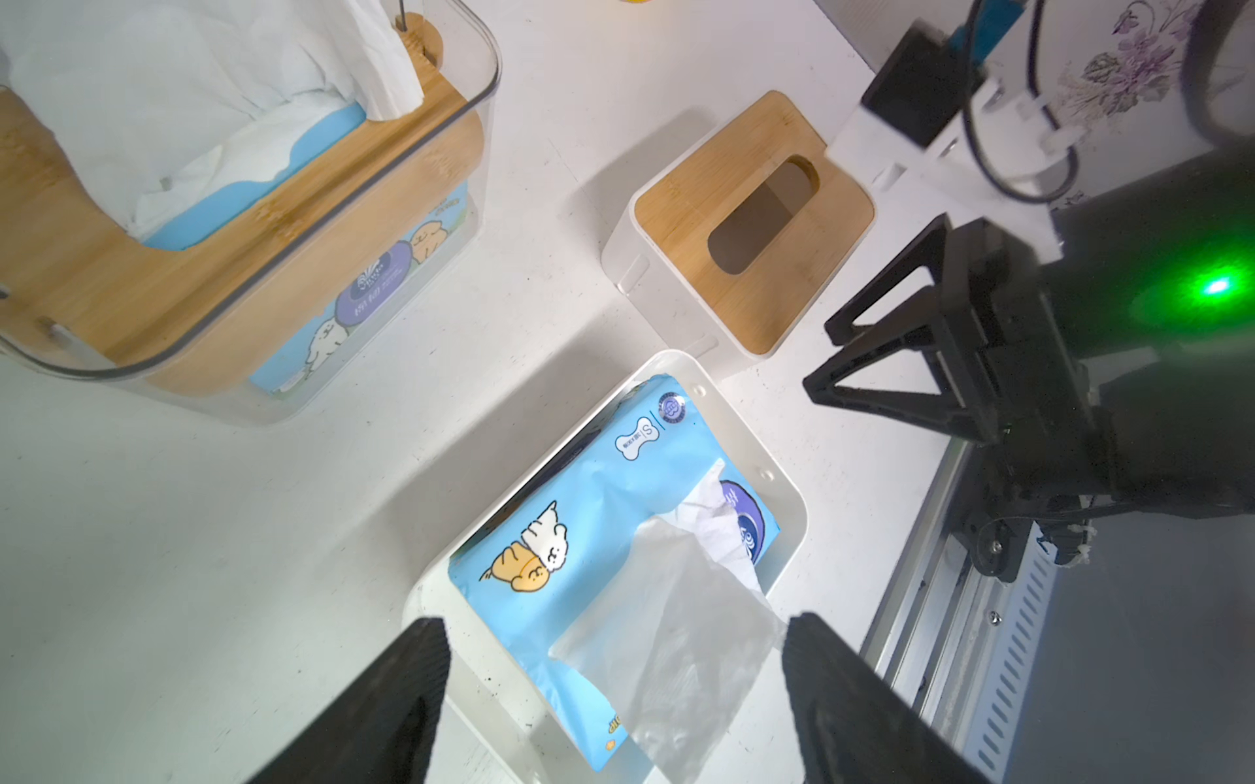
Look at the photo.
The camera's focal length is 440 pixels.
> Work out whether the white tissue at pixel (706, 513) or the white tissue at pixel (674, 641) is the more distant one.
The white tissue at pixel (706, 513) is farther.
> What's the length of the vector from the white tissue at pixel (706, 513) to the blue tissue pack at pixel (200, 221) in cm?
approx 23.5cm
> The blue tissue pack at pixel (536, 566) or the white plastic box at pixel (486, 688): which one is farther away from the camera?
The white plastic box is farther.
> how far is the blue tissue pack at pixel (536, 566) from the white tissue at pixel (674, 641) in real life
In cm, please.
Roughly 6.3cm in a straight line.
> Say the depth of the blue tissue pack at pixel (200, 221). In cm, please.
Estimated at 16.8cm.
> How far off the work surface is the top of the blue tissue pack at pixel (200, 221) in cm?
It reaches 7.2cm.
